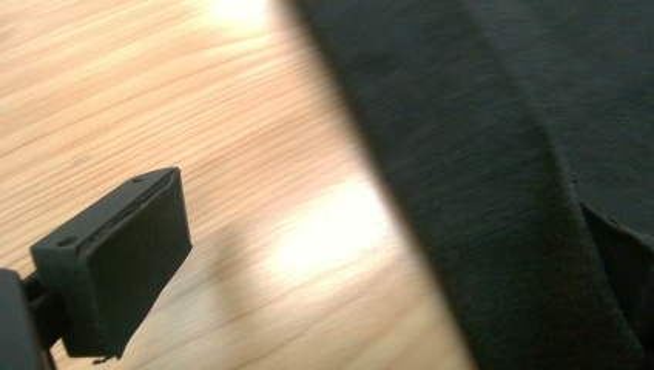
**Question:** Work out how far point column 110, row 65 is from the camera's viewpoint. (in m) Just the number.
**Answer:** 0.147

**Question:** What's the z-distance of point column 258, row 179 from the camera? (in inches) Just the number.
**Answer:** 4.6

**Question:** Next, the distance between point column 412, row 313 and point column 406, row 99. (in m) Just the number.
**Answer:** 0.078

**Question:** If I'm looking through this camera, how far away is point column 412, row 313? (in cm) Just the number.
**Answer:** 9.6

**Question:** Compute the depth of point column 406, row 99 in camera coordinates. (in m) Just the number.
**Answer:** 0.130

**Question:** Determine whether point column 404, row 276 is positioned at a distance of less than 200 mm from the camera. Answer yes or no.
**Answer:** Yes

